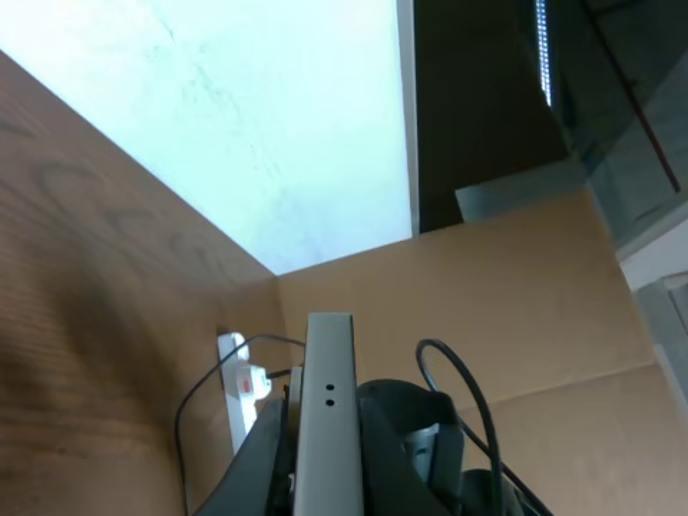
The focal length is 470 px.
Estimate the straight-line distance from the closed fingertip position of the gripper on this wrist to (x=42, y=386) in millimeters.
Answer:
350

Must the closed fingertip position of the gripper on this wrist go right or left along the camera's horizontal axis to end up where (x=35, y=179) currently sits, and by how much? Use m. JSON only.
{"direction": "left", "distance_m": 0.268}

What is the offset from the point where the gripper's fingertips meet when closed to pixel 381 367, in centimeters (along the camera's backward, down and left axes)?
(-97.8, 21.8, -8.9)

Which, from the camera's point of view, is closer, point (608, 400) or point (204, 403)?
point (204, 403)

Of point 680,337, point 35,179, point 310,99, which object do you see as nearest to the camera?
point 35,179

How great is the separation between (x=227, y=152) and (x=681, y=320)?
3.251 m

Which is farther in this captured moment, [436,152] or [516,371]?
[436,152]

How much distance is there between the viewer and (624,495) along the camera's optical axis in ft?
2.993

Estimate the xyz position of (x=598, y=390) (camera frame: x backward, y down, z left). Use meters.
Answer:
(-0.966, 0.274, -0.525)

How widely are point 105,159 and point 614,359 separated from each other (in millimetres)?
1000

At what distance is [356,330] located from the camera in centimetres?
110.7

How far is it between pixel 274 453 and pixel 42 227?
0.413 m

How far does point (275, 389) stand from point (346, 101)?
61.4cm

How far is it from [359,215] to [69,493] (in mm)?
687

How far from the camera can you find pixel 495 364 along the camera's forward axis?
3.349 feet

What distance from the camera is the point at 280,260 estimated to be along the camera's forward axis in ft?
3.552

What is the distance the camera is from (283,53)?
48.3 cm

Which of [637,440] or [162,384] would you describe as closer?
[162,384]

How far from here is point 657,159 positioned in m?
2.445

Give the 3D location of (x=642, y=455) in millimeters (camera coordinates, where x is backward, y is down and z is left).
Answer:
(-923, 390, -591)

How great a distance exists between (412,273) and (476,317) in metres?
0.178

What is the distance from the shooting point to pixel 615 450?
934mm

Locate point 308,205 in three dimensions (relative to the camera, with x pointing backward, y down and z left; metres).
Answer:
(-0.841, -0.094, 0.064)

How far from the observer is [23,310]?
0.350 meters

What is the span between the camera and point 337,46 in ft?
1.614

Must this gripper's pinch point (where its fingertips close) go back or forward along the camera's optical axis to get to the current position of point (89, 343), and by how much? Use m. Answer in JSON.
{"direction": "forward", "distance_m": 0.323}

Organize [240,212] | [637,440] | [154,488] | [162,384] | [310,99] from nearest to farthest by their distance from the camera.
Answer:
[154,488], [162,384], [310,99], [240,212], [637,440]
